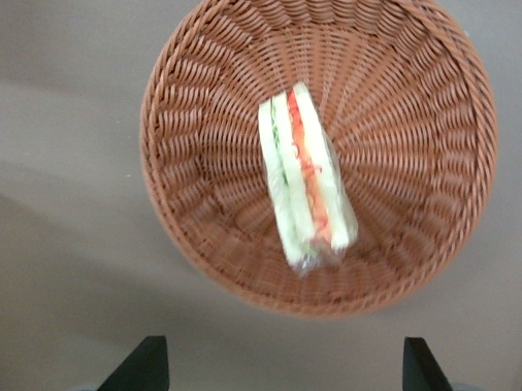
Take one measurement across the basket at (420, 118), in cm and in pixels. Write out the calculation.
Actual span ~ 29.0 cm
Opposite edges: (140, 138), (496, 138)
Apparent span = 496 - 140 = 356 px
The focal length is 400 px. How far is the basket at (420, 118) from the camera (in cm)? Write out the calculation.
Depth = focal length * actual span / apparent span = 400 * 29.0 / 356 = 32.6 cm
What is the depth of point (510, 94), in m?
0.36
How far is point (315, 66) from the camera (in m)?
0.35
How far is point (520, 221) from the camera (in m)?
0.39
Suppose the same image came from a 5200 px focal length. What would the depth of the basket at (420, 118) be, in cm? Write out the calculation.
Depth = focal length * actual span / apparent span = 5200 * 29.0 / 356 = 423.6 cm
